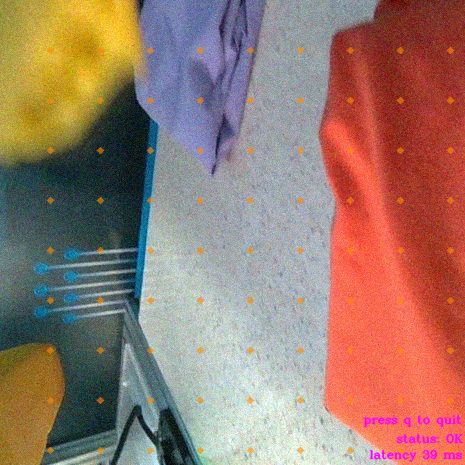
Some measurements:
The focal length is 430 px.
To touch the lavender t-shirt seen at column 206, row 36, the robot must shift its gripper 0.049 meters to the left, 0.043 meters up and 0.279 meters forward.
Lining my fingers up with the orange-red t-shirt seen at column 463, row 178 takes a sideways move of 0.073 meters to the right.
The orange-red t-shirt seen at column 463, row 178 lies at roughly 0.165 meters from the camera.
